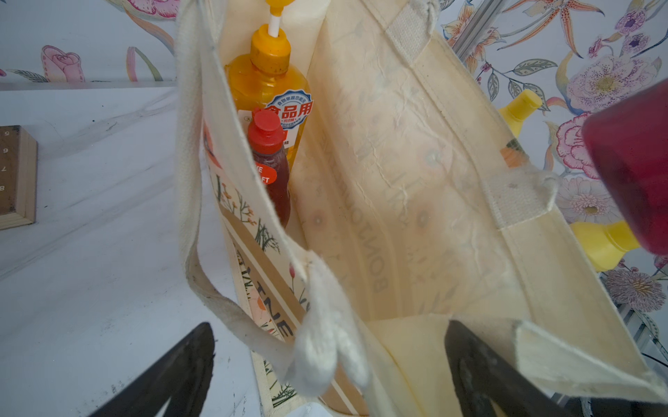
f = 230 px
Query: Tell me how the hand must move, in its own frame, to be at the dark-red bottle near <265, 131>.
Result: 5.0 cm left, then 5.3 cm up, then 12.1 cm forward.
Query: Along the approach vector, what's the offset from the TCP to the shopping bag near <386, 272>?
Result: 11.9 cm.
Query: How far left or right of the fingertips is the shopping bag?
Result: 5.6 cm right.
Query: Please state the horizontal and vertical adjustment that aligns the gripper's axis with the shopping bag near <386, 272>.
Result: 5.6 cm right, then 7.8 cm down.
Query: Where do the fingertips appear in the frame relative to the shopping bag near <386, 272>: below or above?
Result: Below.
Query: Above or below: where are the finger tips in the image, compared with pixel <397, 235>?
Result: Below.
